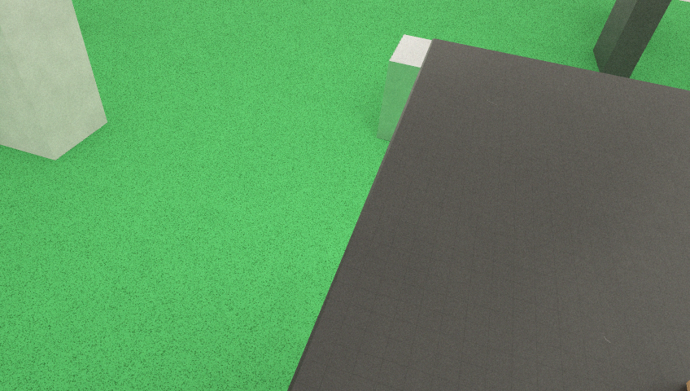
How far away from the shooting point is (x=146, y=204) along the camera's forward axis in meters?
1.427

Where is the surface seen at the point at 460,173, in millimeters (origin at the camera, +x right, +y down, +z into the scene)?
(75, -14, 295)

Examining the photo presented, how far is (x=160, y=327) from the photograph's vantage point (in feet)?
3.653

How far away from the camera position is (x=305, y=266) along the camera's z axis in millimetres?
1299

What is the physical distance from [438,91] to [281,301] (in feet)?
3.071

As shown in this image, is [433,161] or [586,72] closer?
[433,161]

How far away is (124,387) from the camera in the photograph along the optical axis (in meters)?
0.998

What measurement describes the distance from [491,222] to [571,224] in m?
0.050

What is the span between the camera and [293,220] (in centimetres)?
143.5

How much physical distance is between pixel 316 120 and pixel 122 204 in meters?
0.814

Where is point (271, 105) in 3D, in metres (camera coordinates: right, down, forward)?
(-0.316, -0.385, 1.944)

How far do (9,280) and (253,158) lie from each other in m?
0.802

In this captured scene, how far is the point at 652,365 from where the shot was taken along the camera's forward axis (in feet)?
0.660

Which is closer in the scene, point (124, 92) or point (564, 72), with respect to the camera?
point (564, 72)

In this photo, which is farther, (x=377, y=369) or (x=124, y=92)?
(x=124, y=92)

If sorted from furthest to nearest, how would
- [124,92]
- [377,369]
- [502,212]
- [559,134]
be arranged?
1. [124,92]
2. [559,134]
3. [502,212]
4. [377,369]

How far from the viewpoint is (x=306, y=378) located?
0.598ft

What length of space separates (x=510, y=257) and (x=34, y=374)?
3.748ft

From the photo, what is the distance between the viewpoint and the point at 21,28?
130.0cm

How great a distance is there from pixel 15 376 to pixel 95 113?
985mm

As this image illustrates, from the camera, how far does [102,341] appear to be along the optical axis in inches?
42.23

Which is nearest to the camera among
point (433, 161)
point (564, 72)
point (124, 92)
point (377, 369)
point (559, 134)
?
point (377, 369)

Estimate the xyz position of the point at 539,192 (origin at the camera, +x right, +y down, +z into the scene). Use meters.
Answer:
(0.123, -0.002, 0.287)
